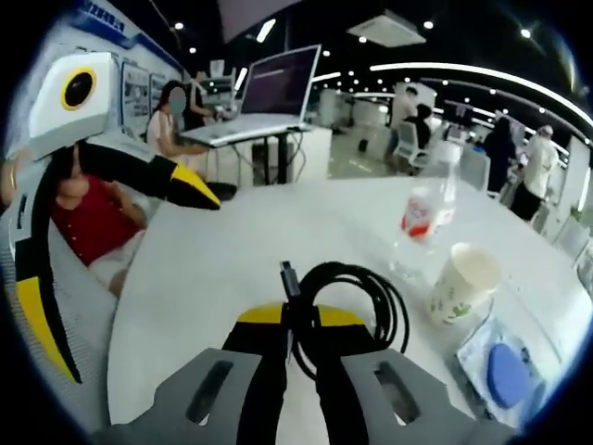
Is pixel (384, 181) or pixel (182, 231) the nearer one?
pixel (182, 231)
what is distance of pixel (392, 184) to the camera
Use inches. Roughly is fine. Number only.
21
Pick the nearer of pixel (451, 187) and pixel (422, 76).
pixel (451, 187)
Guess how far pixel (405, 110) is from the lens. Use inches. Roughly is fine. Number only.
98
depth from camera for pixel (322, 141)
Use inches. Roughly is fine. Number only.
70
